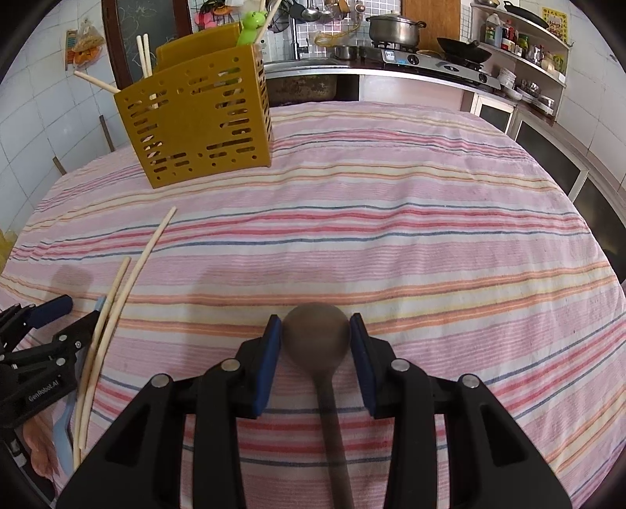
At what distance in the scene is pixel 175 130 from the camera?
18.9 centimetres

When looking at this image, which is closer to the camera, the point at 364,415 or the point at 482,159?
the point at 364,415

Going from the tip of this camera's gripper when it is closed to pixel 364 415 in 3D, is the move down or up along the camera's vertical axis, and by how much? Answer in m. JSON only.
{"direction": "down", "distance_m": 0.040}

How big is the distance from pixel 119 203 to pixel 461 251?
14.22 inches

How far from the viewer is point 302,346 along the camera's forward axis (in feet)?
0.37

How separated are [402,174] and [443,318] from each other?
0.14 metres

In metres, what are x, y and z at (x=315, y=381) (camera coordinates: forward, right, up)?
(0.108, 0.001, -0.062)

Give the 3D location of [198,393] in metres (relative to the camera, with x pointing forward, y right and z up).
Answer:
(0.060, -0.036, -0.042)

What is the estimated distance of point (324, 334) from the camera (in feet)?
0.38

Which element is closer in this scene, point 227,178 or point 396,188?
point 396,188

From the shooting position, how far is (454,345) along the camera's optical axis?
0.11 m

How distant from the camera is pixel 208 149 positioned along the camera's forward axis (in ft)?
0.70

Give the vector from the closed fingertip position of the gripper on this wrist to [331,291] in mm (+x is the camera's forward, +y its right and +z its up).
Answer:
(10, 9, 16)

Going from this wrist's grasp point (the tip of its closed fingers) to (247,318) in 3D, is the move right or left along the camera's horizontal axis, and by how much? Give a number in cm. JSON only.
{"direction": "left", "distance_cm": 3.9}

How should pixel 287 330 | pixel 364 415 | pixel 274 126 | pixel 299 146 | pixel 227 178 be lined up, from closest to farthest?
pixel 364 415, pixel 287 330, pixel 227 178, pixel 299 146, pixel 274 126

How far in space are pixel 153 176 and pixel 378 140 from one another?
267mm

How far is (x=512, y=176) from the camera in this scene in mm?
208

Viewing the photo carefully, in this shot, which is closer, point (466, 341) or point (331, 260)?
point (466, 341)

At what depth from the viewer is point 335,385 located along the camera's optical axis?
107mm

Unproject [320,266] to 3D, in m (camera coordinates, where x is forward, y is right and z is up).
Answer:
(0.151, 0.004, -0.006)

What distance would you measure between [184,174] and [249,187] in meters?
0.09

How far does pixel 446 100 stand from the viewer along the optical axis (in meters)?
0.84

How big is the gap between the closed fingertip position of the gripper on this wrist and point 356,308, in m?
0.02

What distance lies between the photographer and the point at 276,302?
0.453ft

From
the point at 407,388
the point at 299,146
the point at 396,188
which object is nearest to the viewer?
the point at 407,388

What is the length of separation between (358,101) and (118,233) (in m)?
0.39

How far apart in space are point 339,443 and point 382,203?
0.17 meters
